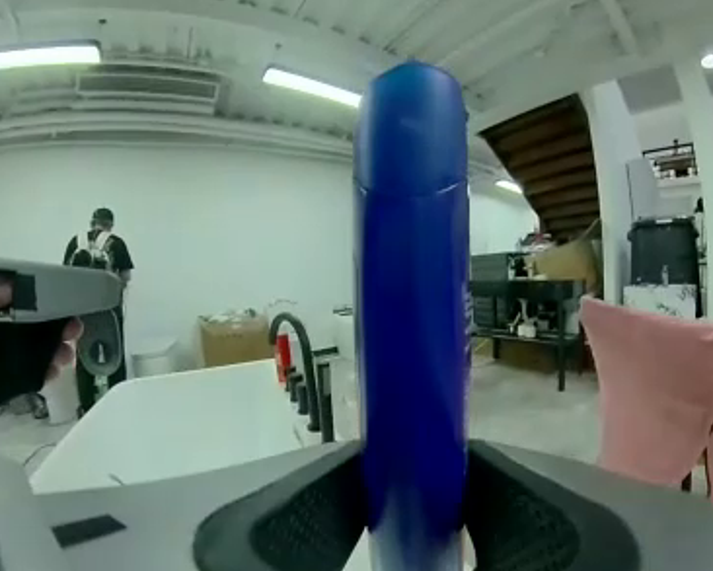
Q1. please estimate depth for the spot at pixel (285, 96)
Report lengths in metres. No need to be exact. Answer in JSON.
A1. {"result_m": 2.9}

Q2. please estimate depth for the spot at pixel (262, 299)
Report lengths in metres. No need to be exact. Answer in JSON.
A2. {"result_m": 3.4}

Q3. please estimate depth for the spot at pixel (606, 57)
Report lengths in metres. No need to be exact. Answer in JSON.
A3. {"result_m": 1.5}

